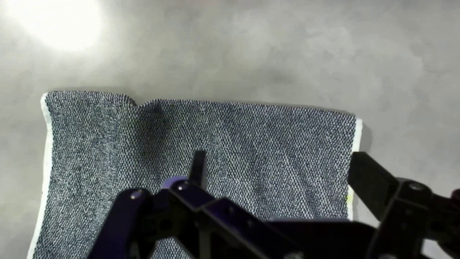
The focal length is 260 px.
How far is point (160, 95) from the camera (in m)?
0.358
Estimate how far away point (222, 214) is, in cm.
9.0
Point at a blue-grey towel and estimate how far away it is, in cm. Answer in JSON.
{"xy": [122, 145], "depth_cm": 31.9}
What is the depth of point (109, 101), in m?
0.326
